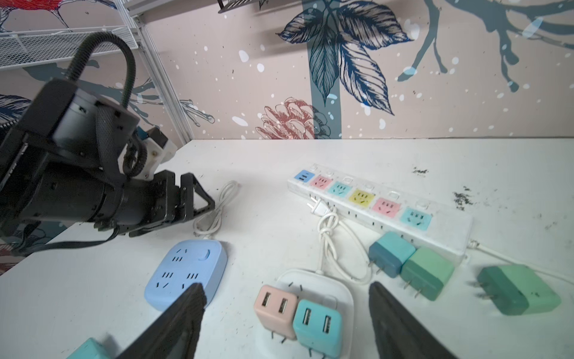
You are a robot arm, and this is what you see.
If you faced the camera, which of your ears, left or right, would be nearer to the white power strip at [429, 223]?
left

If I exchange the positions of the white power strip and the plug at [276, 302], which way does the plug travel in this photo, right or left?
right

